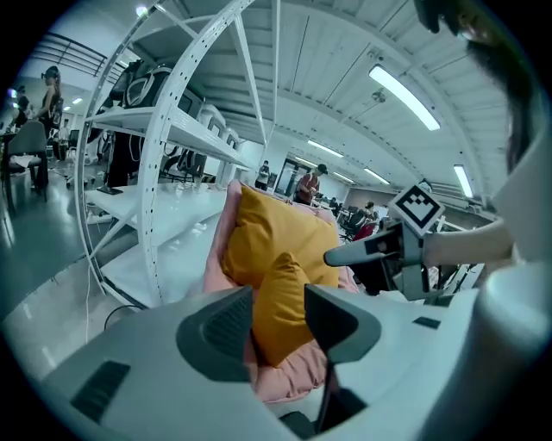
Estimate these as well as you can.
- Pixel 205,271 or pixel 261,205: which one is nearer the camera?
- Pixel 205,271 sits closer.
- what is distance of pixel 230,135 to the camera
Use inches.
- 37.7 inches.
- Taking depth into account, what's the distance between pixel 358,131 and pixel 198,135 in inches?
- Best guess: 127.2 inches.
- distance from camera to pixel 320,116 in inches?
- That's 98.3 inches.
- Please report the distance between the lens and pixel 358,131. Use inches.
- About 86.5 inches.
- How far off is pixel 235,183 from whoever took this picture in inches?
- About 20.9 inches.
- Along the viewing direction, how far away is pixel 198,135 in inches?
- The depth is 14.0 inches.
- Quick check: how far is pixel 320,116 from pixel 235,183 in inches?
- About 129.9 inches.
